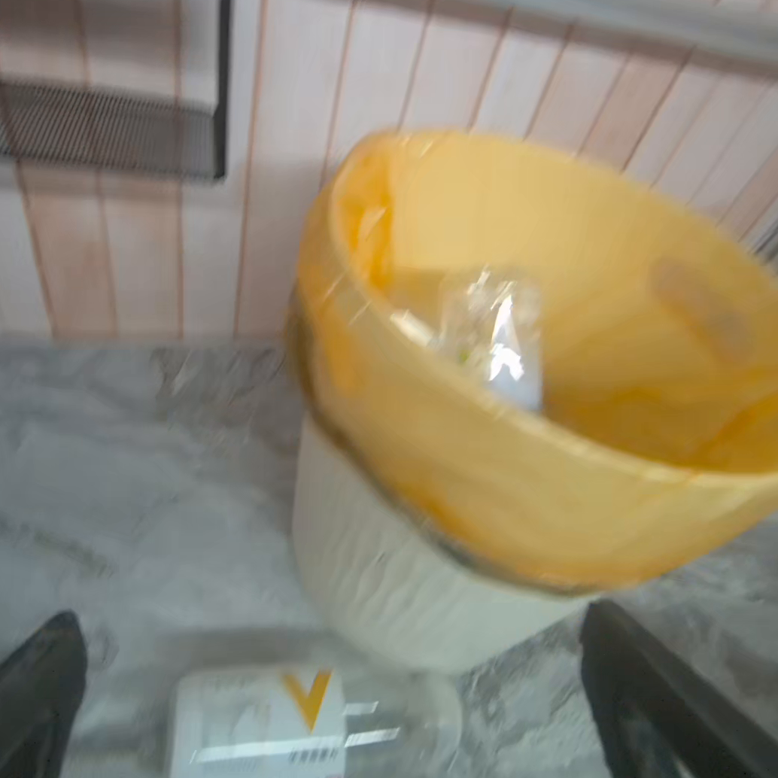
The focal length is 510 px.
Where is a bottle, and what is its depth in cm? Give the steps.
Pixel: (280, 721)
Endpoints: (170, 723), (462, 723)
Apparent size = 462 - 170 = 292 px
Physical size: about 18.5 cm
Distance = focal length * physical size / apparent size = 510 * 18.5 / 292 = 32.3 cm
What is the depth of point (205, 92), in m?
0.446
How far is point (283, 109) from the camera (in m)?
0.468
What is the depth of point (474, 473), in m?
0.199
